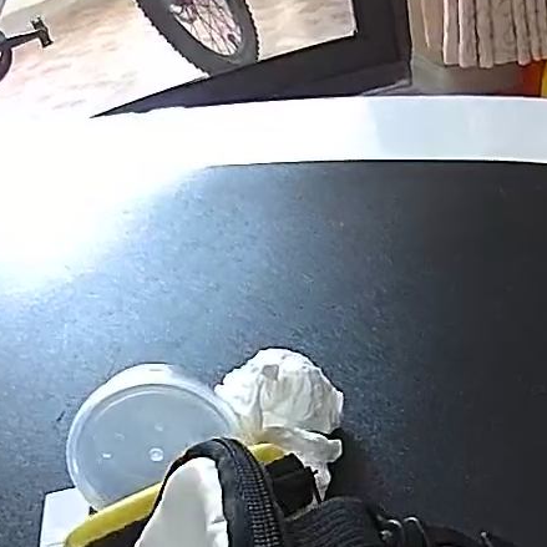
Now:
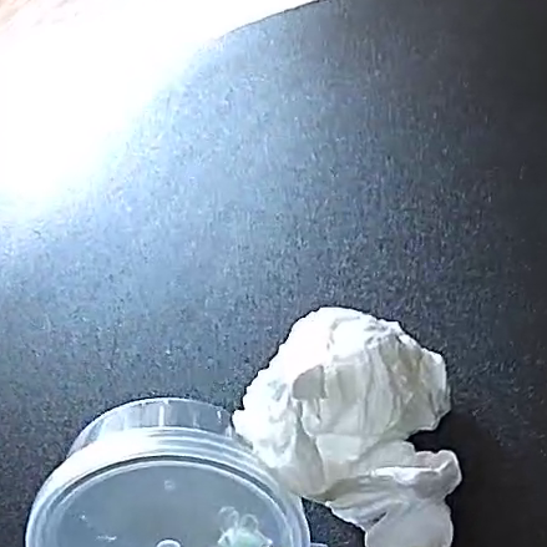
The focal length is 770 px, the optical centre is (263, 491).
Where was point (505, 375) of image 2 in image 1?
[376, 415]
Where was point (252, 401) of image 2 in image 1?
[228, 381]
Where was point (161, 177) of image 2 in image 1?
[171, 253]
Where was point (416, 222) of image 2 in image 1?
[343, 321]
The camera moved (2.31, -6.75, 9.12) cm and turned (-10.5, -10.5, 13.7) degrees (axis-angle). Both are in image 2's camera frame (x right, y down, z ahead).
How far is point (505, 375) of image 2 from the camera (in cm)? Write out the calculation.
Same point in image 1: (376, 415)
Lens distortion: too large to triangulate
Depth by eye ≈ 17.3 cm
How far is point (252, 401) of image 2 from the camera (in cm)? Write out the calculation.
Same point in image 1: (228, 381)
Lens distortion: small
With the camera's turn undone = (228, 381) rotated by (10.5, 10.5, -13.7) degrees = (326, 226)
Parallax in y = 226 − 401 = -175 px
Pixels from centre = 226 − 491 = -265 px
Depth = (focal length × move down − pixels from centre × move ahead) / parallax = (770 × (-6.75) − (-265) × 9.12) / (-175) = (-5197.5 − (-2416.8)) / (-175) = -2780.7 / (-175) = 15.9 cm
